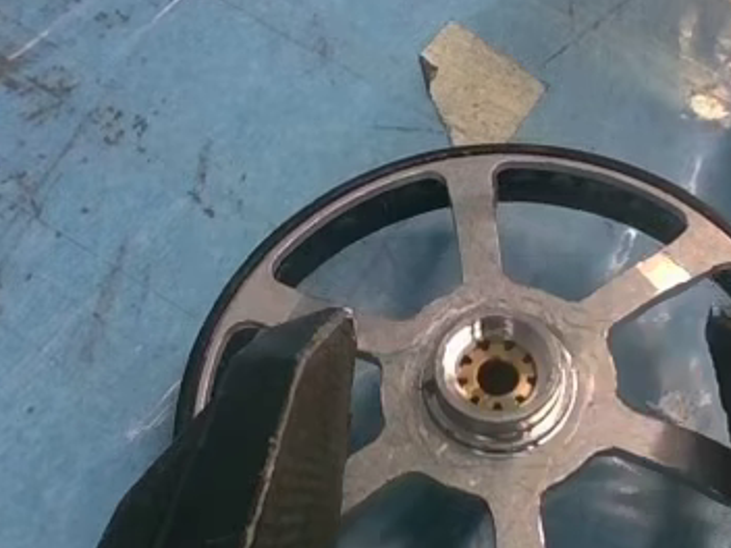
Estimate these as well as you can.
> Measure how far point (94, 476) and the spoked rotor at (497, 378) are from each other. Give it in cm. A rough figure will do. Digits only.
6
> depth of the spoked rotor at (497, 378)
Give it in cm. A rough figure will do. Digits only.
10
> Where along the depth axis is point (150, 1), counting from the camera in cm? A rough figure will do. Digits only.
16
